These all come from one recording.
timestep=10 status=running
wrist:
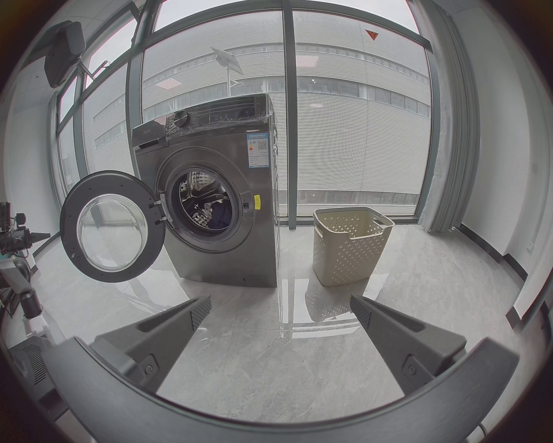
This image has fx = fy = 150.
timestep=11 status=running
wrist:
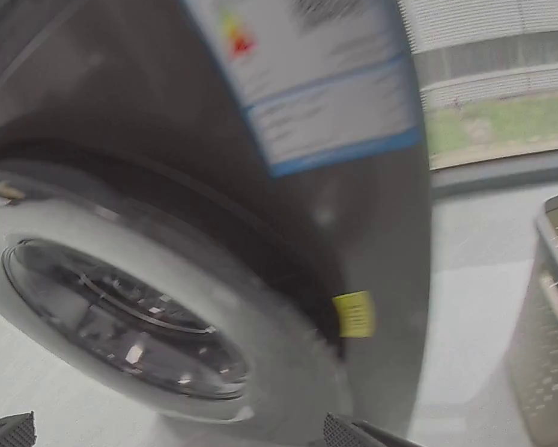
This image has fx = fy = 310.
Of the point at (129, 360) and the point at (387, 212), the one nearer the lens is the point at (387, 212).
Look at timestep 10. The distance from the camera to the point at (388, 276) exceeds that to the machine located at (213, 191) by 18 centimetres.
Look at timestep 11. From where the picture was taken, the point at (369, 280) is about 20 centimetres away.
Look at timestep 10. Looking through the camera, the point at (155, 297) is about 65 centimetres away.
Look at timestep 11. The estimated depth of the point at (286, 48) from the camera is 12 centimetres.
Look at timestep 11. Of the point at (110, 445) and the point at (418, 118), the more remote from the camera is the point at (110, 445).
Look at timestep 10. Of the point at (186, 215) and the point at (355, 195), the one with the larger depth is the point at (355, 195).
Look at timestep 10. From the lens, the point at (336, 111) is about 97 centimetres away.
